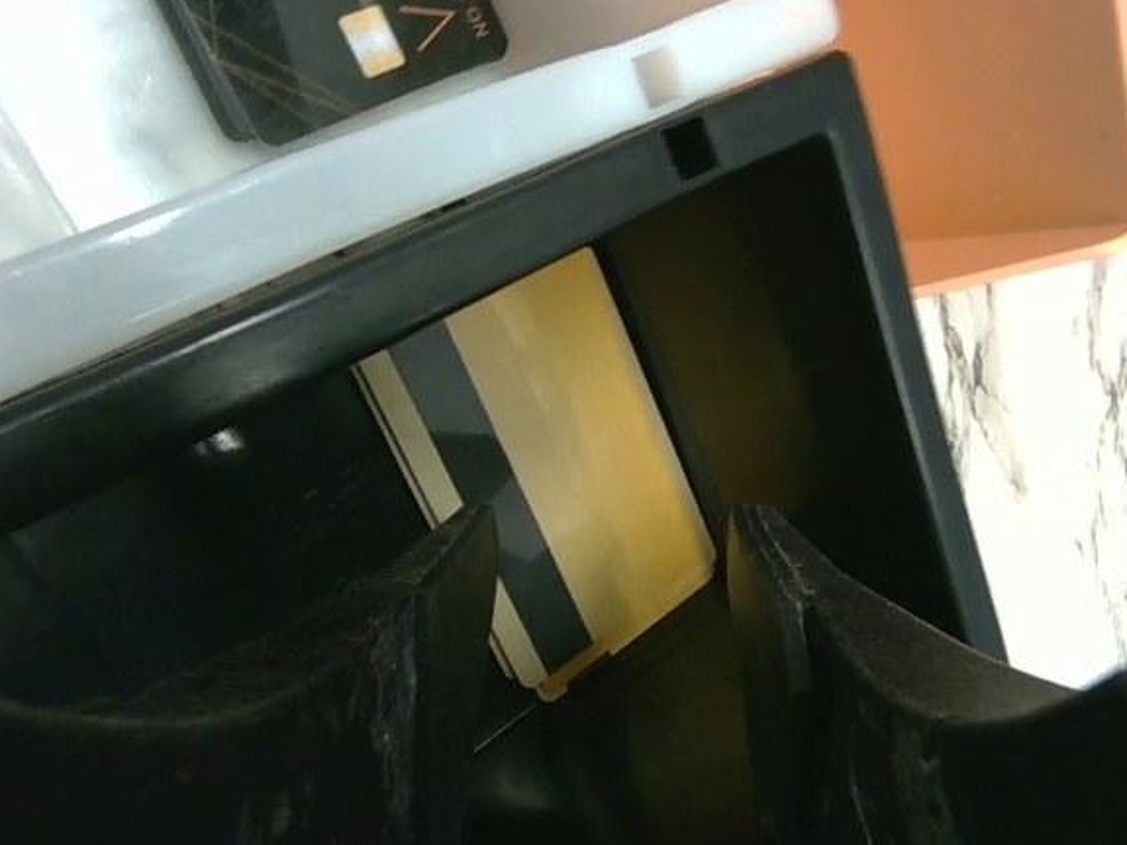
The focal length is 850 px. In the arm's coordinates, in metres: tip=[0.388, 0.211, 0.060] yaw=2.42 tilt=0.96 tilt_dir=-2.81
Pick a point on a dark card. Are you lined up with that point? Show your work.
Dark card: pixel (320, 26)
Where the gripper would land, going straight down: (516, 491)
Offset right in the image ≈ -0.038 m
Offset up in the image ≈ 0.088 m
Image right, in the arm's axes = (cos(yaw), sin(yaw)) = (cos(2.42), sin(2.42)) = (-0.751, 0.661)
Image up, in the arm's axes = (-sin(yaw), cos(yaw)) = (-0.661, -0.751)
Move = offset right × image right + offset up × image up = -0.038 × (-0.751, 0.661) + 0.088 × (-0.661, -0.751) = (-0.030, -0.091) m
Goal = tip + move = (0.388, 0.211) + (-0.030, -0.091) = (0.358, 0.120) m
Distance to move = √((-0.030)² + (-0.091)²) = 0.096 m
Lined up (within 0.02 m)? 0.096 ≥ 0.02, so no
